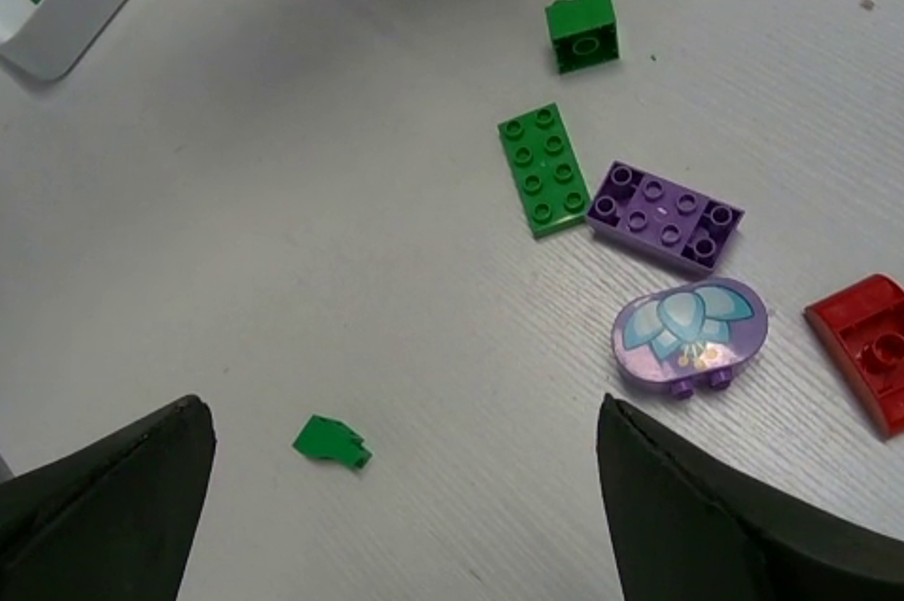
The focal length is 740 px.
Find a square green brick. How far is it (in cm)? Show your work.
Position in the image: (583, 29)
Opposite edges: (550, 38), (616, 22)
Size in the image = √((616 − 550)² + (38 − 22)²) = 68 px
True size ≈ 3.2 cm
Depth = focal length × true size / size in the image = 740 × 3.2 / 68 = 34.8 cm
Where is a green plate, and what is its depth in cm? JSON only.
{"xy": [543, 167], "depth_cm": 36.6}
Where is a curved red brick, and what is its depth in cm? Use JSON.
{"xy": [886, 354], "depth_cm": 30.0}
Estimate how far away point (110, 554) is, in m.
0.103
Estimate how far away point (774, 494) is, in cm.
9.5
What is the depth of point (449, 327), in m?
0.371
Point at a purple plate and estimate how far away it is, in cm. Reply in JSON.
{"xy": [666, 214], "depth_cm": 33.5}
